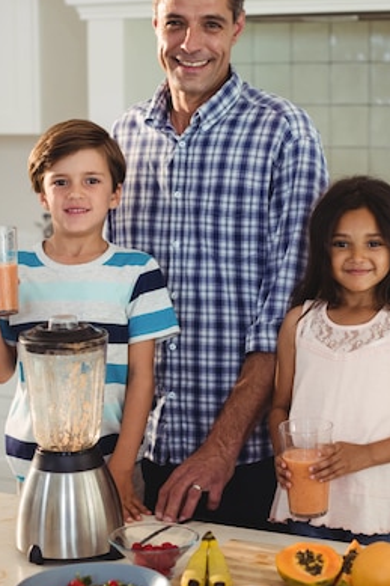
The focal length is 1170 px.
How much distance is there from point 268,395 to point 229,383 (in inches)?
4.5

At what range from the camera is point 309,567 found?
1.58m

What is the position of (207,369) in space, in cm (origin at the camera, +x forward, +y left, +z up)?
(234, -2, -15)

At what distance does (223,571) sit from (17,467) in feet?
1.97

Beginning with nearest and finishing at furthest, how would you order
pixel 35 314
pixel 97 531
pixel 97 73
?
pixel 97 531, pixel 35 314, pixel 97 73

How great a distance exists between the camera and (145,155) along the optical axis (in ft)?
7.90

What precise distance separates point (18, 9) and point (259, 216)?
181 cm

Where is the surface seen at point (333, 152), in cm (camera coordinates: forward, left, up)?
(375, -44, 45)

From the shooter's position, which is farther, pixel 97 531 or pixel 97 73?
pixel 97 73

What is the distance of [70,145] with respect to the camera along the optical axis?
211 centimetres

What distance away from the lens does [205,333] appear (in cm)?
233

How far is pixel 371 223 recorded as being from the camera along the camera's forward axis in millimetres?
2167

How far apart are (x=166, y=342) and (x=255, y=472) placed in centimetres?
31

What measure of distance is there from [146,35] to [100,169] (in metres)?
1.44

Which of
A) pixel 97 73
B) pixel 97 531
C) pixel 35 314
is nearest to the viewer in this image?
pixel 97 531

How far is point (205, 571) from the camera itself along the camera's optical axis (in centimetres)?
158

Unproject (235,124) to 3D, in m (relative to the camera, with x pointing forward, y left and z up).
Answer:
(2.33, -0.08, 0.33)

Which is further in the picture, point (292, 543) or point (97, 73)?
point (97, 73)

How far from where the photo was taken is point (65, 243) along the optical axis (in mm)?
2150

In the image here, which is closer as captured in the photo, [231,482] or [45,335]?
[45,335]

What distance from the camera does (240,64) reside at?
3809mm

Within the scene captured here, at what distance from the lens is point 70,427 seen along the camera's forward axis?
174 cm

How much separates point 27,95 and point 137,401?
6.63ft
